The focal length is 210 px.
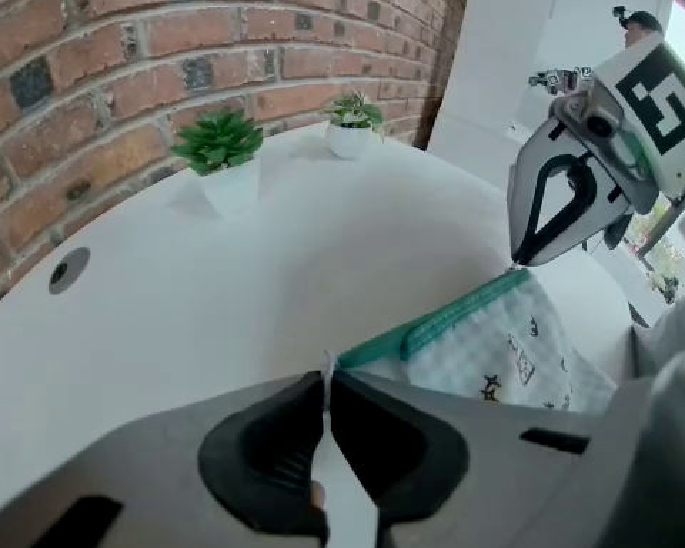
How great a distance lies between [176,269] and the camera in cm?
13.9

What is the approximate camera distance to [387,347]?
0.123 metres

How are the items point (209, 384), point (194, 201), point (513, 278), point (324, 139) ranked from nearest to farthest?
point (209, 384), point (513, 278), point (194, 201), point (324, 139)

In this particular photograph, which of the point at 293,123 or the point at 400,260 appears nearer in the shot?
the point at 400,260

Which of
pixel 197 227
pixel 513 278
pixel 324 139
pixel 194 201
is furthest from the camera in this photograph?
pixel 324 139

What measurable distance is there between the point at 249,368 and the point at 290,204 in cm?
15.0

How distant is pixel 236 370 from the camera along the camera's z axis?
10.6cm

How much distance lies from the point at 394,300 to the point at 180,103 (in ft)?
1.043

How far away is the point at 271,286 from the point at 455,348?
125mm

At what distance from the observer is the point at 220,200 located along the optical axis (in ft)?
0.521

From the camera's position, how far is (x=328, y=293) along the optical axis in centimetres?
14.4

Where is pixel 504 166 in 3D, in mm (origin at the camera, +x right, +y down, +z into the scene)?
(569, -366, 614)

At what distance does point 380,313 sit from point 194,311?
0.123 meters

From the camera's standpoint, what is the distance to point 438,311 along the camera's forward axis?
12.3cm

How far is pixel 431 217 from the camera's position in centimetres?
21.0

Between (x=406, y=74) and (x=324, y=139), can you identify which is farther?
(x=406, y=74)

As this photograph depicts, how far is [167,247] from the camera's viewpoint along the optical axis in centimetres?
14.9

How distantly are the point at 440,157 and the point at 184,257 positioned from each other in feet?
2.941

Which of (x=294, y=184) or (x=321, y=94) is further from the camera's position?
(x=321, y=94)

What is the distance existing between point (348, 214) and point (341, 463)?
0.184m

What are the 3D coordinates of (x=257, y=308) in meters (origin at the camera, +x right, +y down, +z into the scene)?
(-0.054, 0.023, 0.131)

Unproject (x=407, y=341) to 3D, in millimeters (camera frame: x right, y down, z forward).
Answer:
(38, 39, 121)

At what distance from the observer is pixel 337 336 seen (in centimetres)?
12.7
